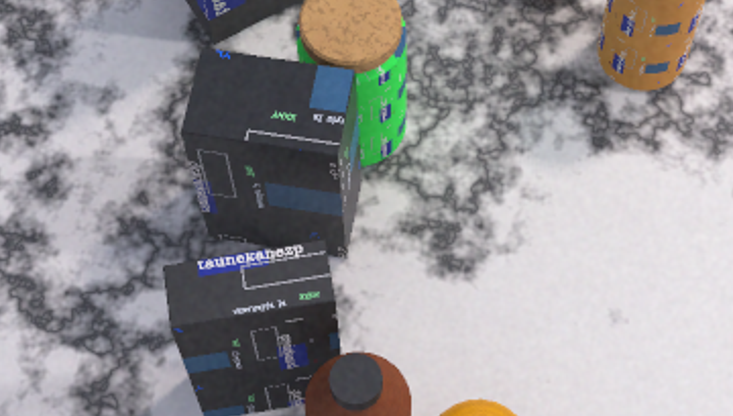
The Euclidean distance from point column 224, row 331 to the jar at column 365, row 45 measures 0.206 m.
The distance from the camera to the jar at column 365, row 45 is 1.011 m.
Point column 224, row 331 sits 0.924 m from the camera.
The camera depth at point column 227, row 372 is 0.987 m.
Point column 167, row 406 lies at roughly 1.071 m from the camera.
Point column 351, row 76 sits 0.987 m from the camera.
In the real scene, point column 318, row 1 and point column 233, row 170 are separated by 0.119 m, point to point.
Point column 273, row 196 has a depth from the camera of 1.037 m.
